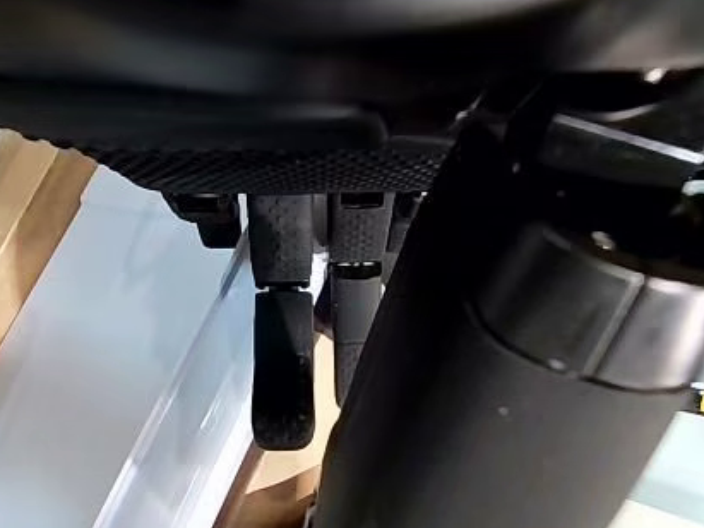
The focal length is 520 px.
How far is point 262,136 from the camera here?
2.53 inches

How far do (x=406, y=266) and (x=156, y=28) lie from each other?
0.141 ft

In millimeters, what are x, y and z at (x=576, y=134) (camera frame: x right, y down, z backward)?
(24, -14, -59)

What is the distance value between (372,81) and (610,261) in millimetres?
32

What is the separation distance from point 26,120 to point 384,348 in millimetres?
57

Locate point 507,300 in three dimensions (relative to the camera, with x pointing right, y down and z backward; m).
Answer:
(0.018, 0.004, -0.062)

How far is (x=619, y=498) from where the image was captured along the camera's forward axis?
0.07m

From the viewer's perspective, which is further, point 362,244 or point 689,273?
point 362,244

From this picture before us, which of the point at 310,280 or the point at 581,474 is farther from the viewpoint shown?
the point at 310,280

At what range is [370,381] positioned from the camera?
82 mm

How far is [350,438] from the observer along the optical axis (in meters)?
0.09

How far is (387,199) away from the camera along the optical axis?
0.405 ft

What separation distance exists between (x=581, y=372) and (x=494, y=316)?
0.039 feet

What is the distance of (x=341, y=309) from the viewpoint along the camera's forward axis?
0.16 m

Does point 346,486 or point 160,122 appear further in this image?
point 346,486

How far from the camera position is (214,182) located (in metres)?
0.09

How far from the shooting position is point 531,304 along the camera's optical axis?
0.199ft

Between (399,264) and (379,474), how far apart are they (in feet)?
0.11

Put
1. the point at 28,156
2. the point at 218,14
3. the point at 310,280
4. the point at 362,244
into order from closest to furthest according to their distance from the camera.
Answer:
the point at 218,14, the point at 362,244, the point at 310,280, the point at 28,156

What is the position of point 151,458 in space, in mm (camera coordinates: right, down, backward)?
(-75, 73, -186)

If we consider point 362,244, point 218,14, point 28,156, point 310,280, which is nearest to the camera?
point 218,14

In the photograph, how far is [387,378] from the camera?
0.257ft
